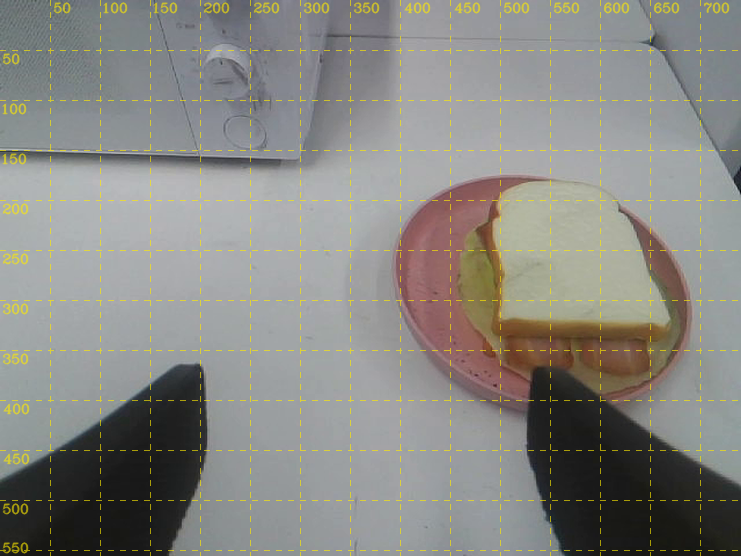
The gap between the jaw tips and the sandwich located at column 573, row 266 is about 12.1 inches.
